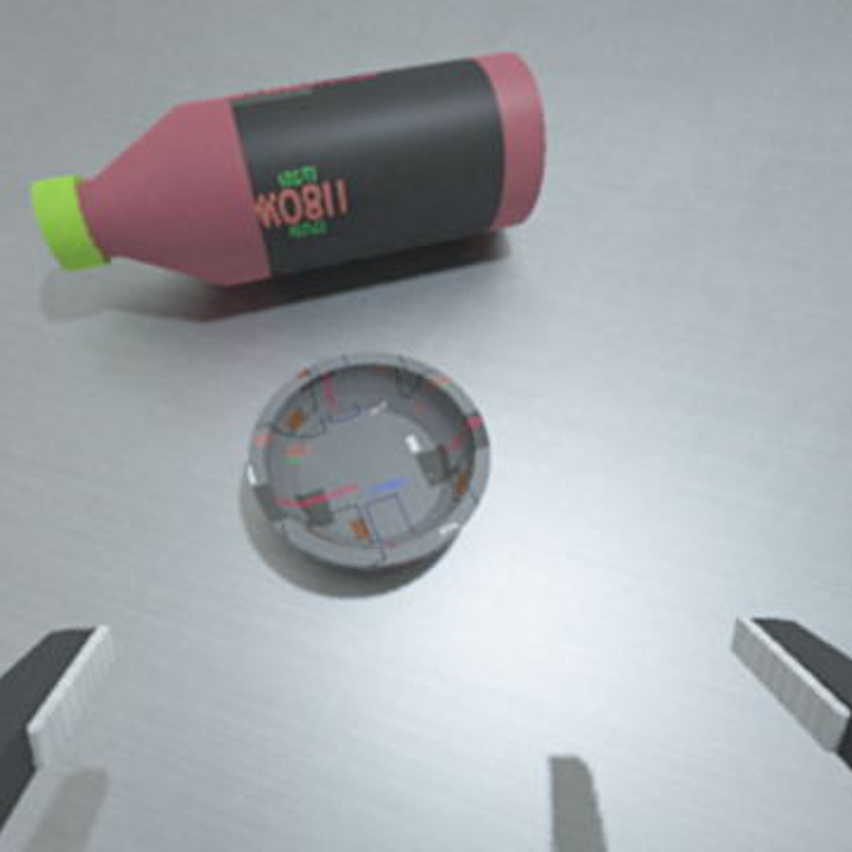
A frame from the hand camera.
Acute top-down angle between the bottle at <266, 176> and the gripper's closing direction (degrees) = 15 degrees
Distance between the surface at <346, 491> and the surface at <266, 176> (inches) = 4.0 inches
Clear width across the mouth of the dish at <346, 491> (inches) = 2.4 inches
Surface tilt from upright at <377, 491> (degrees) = 90 degrees
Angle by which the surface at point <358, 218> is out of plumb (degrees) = 6 degrees
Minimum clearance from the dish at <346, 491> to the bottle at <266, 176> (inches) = 1.7 inches
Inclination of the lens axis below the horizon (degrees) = 58 degrees
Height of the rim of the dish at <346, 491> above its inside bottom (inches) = 0.6 inches
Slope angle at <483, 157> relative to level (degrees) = 60 degrees
